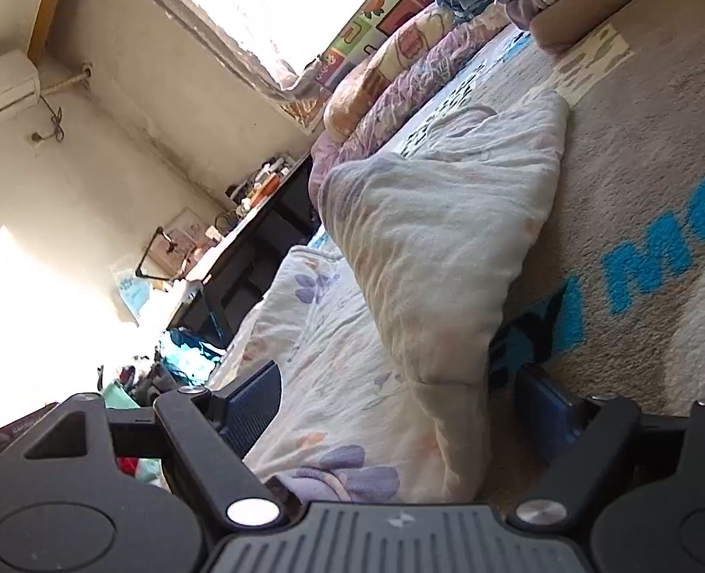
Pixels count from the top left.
viewer distance to point (x=230, y=56) (cm): 180
lens-to-point (x=161, y=96) distance (cm): 222
point (x=194, y=220) to point (x=505, y=463) dist (cm): 244
point (x=174, y=236) camera depth (cm): 222
farther from camera (point (x=505, y=463) vs point (x=167, y=230)): point (x=167, y=230)
point (x=161, y=96) to point (x=230, y=56) dist (cm): 63
depth to point (x=82, y=182) (cm): 210
